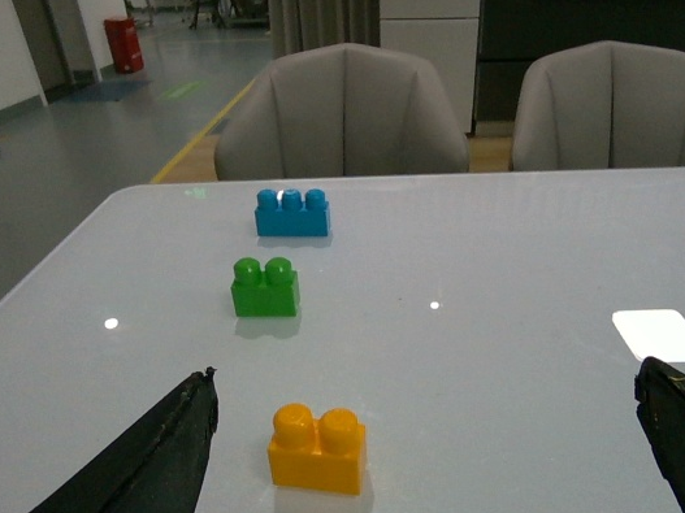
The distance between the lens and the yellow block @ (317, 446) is 13.9 in.
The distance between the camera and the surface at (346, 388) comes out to 18.0 in.
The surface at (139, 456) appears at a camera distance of 3.0 in.
